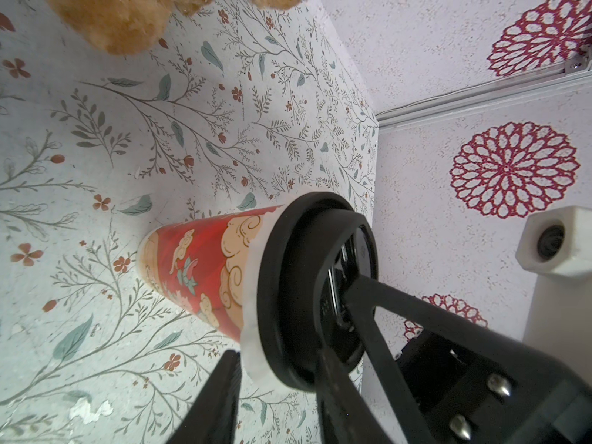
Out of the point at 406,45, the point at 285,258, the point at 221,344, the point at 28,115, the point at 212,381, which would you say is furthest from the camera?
the point at 406,45

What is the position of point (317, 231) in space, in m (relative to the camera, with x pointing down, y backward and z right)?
(0.004, -0.112, 0.009)

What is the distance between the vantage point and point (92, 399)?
0.183 metres

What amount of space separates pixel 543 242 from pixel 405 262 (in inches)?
22.23

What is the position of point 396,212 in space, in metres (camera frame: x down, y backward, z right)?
(-0.025, -0.712, 0.277)

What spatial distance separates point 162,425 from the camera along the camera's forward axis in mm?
225

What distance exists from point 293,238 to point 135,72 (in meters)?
0.211

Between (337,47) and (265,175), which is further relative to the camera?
(337,47)

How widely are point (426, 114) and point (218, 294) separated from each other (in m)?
0.753

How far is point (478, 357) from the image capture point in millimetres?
103

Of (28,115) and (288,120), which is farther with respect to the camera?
(288,120)

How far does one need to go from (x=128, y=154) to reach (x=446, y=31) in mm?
606

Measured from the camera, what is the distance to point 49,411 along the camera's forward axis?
0.164m

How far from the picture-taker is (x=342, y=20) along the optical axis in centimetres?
49.1

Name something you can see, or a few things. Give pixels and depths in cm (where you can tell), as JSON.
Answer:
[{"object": "black lid", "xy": [288, 291]}, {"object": "cup", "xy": [195, 269], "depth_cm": 14.4}, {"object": "leak-proof paper", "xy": [252, 353]}]

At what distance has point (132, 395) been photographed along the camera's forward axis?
0.675 feet

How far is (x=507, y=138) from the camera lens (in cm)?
59.4

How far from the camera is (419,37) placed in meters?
0.516
